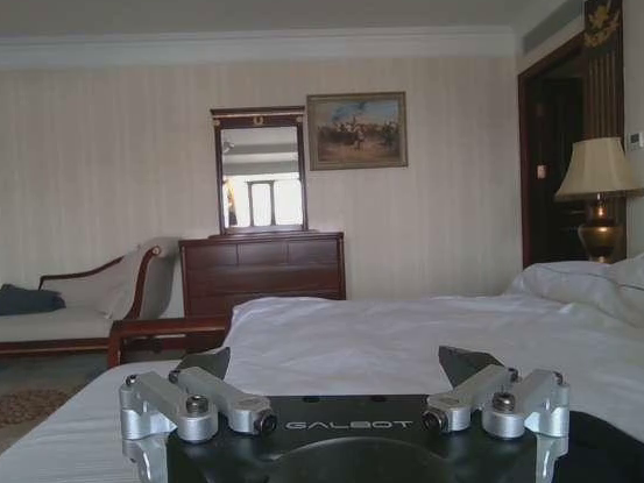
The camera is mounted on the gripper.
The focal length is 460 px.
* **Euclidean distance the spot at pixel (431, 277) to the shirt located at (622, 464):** 3.5 m
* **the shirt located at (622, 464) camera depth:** 0.4 m
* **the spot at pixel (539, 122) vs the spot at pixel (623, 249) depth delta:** 1.0 m
